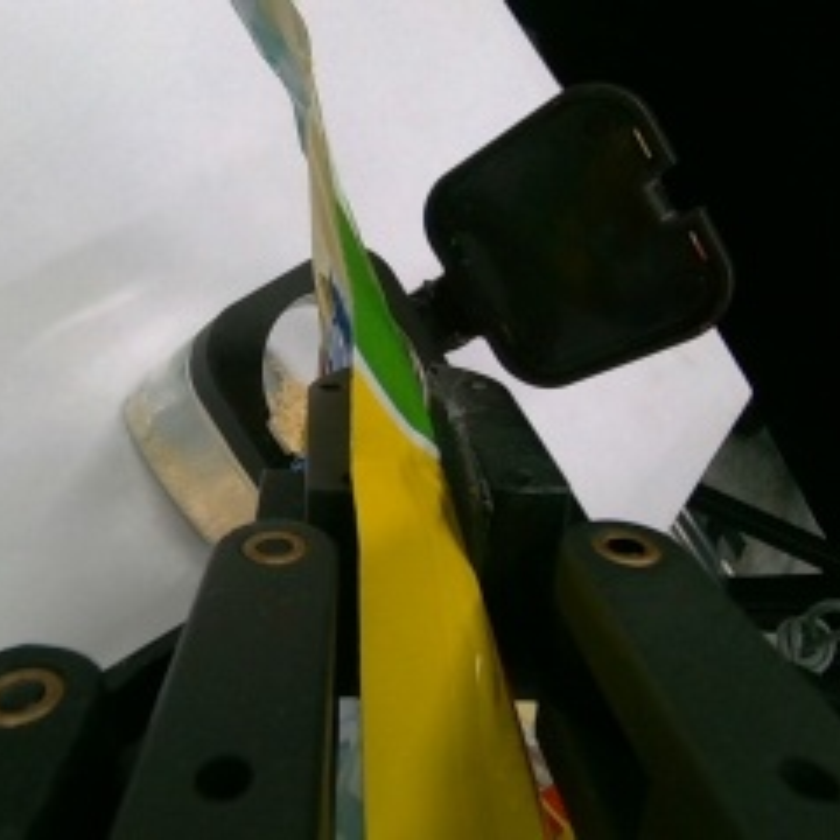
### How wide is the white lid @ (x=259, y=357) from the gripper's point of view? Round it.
I can't spot any white lid.

### Could you estimate how far the bag @ (x=407, y=593) is from the camera? Round it.
8cm

